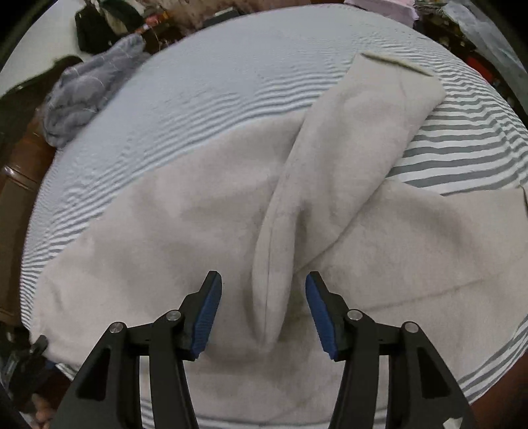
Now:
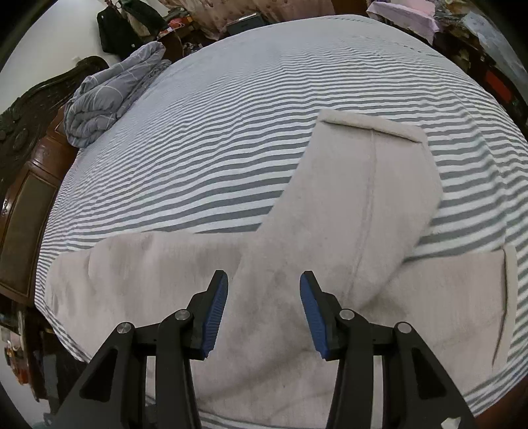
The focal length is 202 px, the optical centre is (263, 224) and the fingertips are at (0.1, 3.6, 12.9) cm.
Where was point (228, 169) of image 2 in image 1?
[262, 116]
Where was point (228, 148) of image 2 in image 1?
[256, 100]
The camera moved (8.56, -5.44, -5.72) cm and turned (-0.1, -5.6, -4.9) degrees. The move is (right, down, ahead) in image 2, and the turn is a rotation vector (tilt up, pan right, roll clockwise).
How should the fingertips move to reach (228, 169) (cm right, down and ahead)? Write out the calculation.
In image 1: (262, 116)
Lens distortion: noticeable, but triangulation still works here
Without the rotation = (262, 116) rotated by (0.1, 5.6, 4.9) degrees = (291, 116)
Disparity in x = 291 − 228 = 63 px
Pixels from centre = 291 − 263 = 28 px
Depth = (focal length × move right − pixels from centre × move ahead) / disparity = (202 × 8.56 − 28 × (-5.72)) / 63 = (1729.12 − (-160.16)) / 63 = 1889.28 / 63 = 30.0 cm
Right of the camera ≈ -5.3 cm
Down from the camera ≈ -8.4 cm
From the fingertips = (right, down, depth) − fingertips = (-5.3, -8.4, 30.0) − (0.1, 3.6, 12.9) = (-5.4, -12.0, 17.1) cm
If I closed now, would that point be between the fingertips? no
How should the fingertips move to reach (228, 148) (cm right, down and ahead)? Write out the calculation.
In image 1: (256, 100)
Lens distortion: noticeable, but triangulation still works here
Without the rotation = (256, 100) rotated by (0.1, 5.6, 4.9) degrees = (286, 100)
Disparity in x = 286 − 228 = 58 px
Pixels from centre = 286 − 263 = 23 px
Depth = (focal length × move right − pixels from centre × move ahead) / disparity = (202 × 8.56 − 23 × (-5.72)) / 58 = (1729.12 − (-131.56)) / 58 = 1860.68 / 58 = 32.1 cm
Right of the camera ≈ -5.8 cm
Down from the camera ≈ -12.7 cm
From the fingertips = (right, down, depth) − fingertips = (-5.8, -12.7, 32.1) − (0.1, 3.6, 12.9) = (-5.9, -16.3, 19.2) cm
If I closed now, would that point be between the fingertips? no
